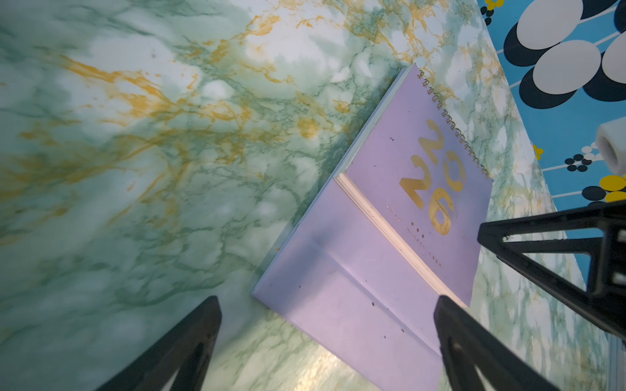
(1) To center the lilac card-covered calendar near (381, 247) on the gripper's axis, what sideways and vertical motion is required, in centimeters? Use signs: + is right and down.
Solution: 4.2, 2.1
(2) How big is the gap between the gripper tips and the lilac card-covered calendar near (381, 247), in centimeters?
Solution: 7.5
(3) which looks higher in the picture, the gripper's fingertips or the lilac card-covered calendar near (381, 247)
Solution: the lilac card-covered calendar near (381, 247)
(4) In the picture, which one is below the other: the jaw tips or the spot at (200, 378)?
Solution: the spot at (200, 378)
